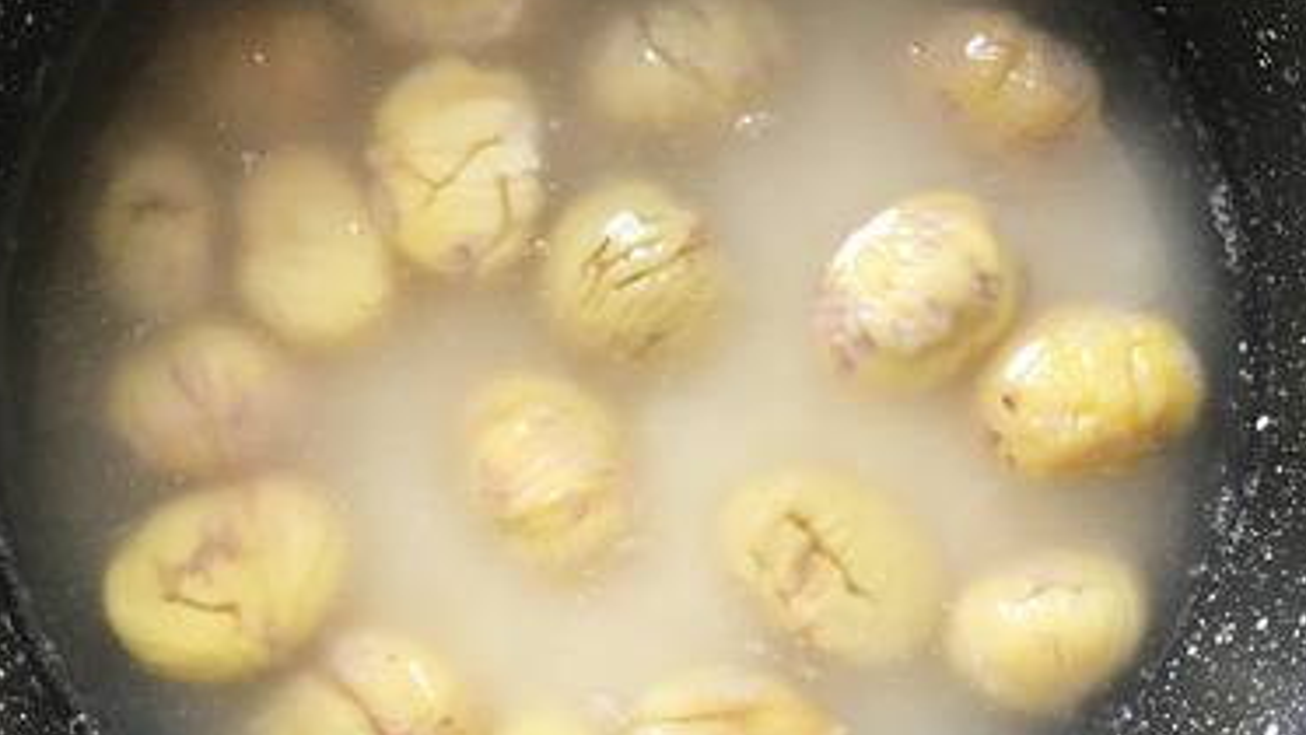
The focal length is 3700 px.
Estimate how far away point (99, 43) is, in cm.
50.7
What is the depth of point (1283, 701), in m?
0.460
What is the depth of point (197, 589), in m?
0.484
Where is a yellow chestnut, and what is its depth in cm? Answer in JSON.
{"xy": [1090, 390], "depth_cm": 48.0}
